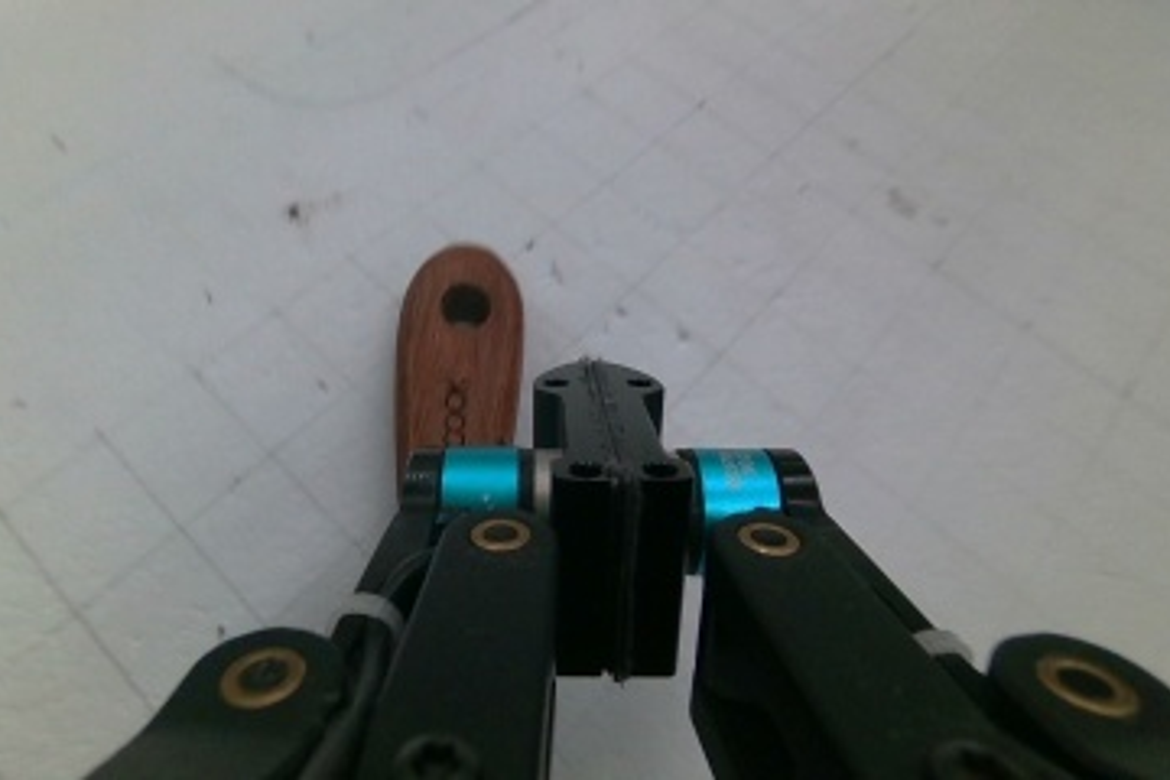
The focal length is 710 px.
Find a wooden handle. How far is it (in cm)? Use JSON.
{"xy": [459, 365], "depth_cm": 12.2}
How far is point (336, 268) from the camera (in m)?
0.150
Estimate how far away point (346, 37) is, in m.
0.184
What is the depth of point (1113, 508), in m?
0.141
